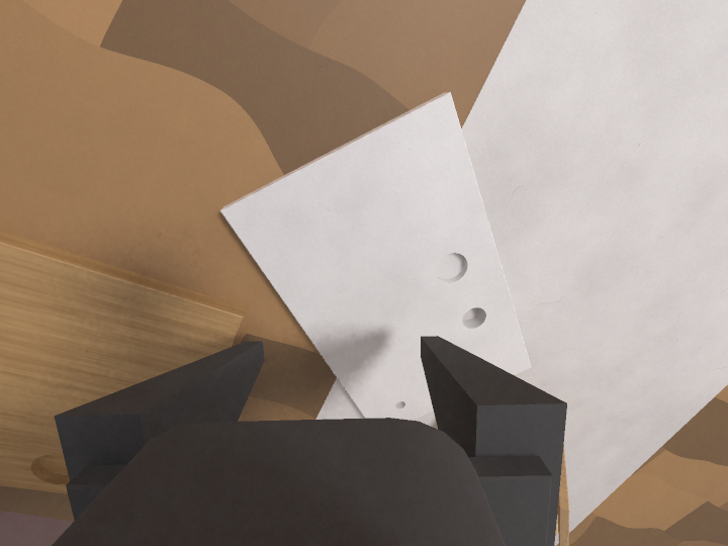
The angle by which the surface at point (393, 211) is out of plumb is 90 degrees.
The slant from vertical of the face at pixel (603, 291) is 90 degrees.
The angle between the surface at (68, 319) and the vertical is 90 degrees.
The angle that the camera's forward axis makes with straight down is 27 degrees.
